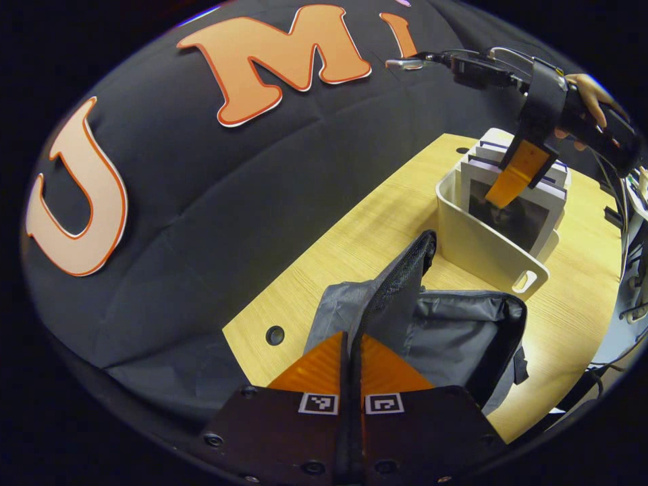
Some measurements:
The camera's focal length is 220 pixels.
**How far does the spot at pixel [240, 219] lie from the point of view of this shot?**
Estimated at 39.9 centimeters.

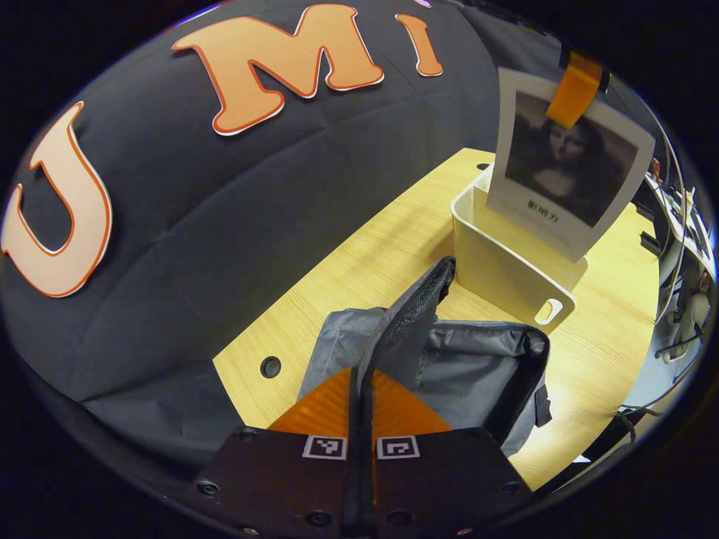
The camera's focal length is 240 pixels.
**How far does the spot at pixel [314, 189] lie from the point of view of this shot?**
Estimated at 44.1 centimeters.

